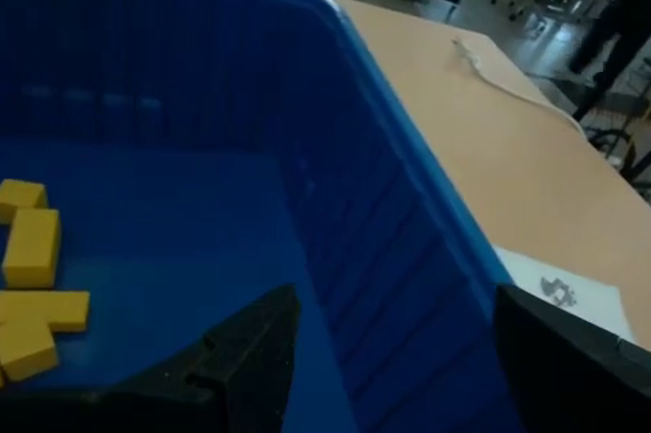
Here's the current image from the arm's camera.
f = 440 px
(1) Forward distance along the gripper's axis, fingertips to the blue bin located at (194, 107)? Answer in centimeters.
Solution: 35.7
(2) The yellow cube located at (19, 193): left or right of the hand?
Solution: left
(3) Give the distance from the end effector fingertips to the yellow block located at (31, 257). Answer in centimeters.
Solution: 34.4
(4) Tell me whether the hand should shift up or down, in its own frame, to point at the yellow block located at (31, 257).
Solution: down
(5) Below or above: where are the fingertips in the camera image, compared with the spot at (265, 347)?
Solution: above
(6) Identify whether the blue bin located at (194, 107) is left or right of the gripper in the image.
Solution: left
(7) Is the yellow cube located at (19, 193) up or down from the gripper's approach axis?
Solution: down
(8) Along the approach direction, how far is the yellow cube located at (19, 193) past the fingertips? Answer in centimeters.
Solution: 25.8
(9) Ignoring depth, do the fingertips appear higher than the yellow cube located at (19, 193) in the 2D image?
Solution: no
